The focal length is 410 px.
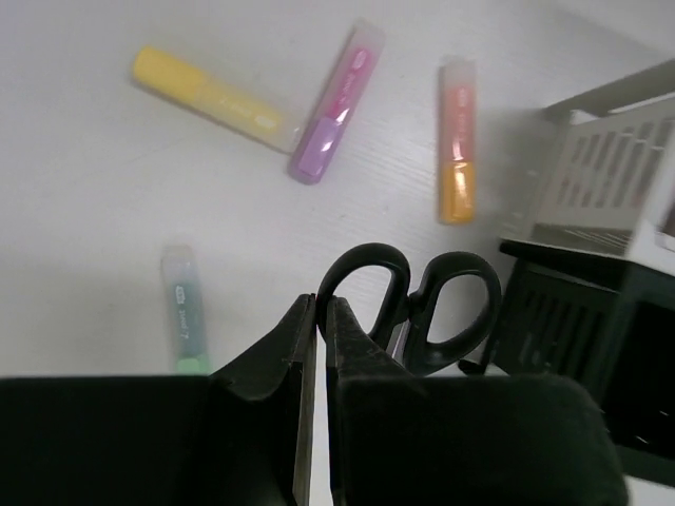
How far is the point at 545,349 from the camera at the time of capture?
0.253 metres

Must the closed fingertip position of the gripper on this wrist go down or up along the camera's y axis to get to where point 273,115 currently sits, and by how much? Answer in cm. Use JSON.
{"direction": "up", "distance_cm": 11.5}

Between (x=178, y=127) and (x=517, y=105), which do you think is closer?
(x=178, y=127)

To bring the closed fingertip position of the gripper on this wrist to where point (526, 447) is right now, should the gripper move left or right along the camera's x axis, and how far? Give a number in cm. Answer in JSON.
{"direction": "right", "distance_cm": 2.0}

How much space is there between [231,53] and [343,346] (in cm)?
26.2

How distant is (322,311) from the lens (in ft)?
0.460

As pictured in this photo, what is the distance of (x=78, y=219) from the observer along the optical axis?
28.6 centimetres

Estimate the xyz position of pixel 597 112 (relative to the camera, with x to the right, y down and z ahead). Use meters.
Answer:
(0.171, -0.098, 0.272)

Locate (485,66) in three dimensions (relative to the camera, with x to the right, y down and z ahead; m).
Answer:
(0.110, -0.145, 0.310)

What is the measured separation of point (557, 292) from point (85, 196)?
322mm

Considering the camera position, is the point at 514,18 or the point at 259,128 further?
the point at 514,18

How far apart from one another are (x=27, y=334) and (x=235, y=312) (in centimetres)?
14.6

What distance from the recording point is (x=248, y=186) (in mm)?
298

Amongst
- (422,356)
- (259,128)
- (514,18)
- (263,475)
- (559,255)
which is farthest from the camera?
(514,18)

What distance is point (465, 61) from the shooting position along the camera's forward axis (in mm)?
304

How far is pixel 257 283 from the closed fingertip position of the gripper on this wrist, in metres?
0.167

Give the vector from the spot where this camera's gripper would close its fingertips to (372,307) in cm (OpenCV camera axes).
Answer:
(3.1, 2.1, 17.0)

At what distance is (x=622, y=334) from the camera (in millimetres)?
204

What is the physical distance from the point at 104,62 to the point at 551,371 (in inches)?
13.72

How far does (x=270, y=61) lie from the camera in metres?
0.289

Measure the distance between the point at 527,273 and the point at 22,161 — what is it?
36.3 centimetres

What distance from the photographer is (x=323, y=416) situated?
0.044 m

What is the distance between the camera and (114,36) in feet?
0.902

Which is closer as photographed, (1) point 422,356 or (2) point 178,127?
(1) point 422,356

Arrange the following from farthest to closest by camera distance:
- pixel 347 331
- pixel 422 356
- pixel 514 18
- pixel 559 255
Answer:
pixel 514 18
pixel 559 255
pixel 422 356
pixel 347 331

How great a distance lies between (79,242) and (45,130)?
78 millimetres

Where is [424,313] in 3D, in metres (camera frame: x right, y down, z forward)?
(0.029, 0.019, 0.143)
